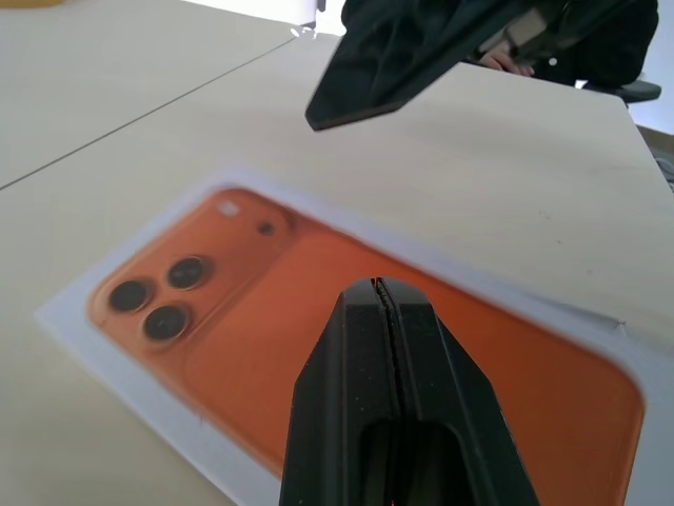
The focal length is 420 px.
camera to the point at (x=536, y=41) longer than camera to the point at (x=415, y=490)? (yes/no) Yes
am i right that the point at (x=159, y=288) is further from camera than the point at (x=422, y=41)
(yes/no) Yes
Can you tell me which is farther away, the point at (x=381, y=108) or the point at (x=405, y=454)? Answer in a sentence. Looking at the point at (x=381, y=108) and the point at (x=405, y=454), the one further back is the point at (x=381, y=108).
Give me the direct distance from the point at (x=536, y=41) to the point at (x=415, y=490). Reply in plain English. Straight-line distance, the point at (x=536, y=41) to the point at (x=415, y=490): 13.0 centimeters.
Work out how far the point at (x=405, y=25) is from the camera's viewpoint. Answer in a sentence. The distance between the lens and the point at (x=405, y=25) is 11.0 centimeters.
